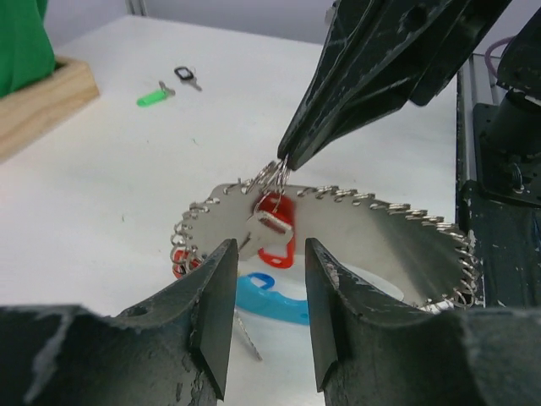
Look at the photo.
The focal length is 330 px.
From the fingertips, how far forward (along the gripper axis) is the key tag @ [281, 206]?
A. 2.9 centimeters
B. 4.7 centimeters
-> A
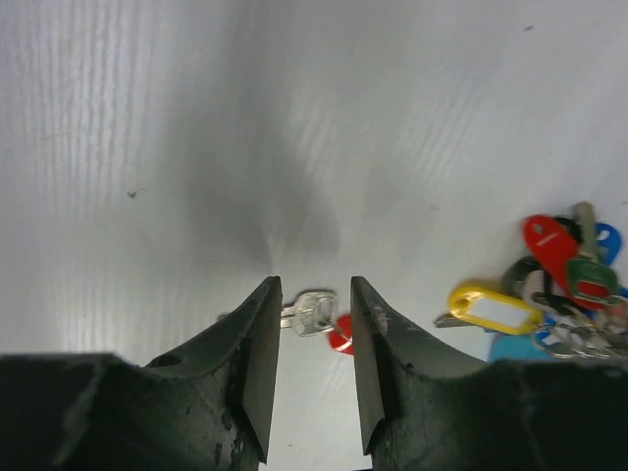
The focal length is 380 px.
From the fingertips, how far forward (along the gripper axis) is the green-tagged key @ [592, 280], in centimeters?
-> 1.1 centimeters
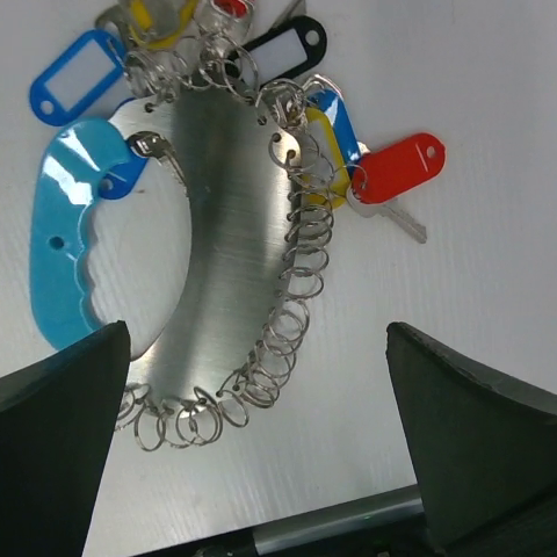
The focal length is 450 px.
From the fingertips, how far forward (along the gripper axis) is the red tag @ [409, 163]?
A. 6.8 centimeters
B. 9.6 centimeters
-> B
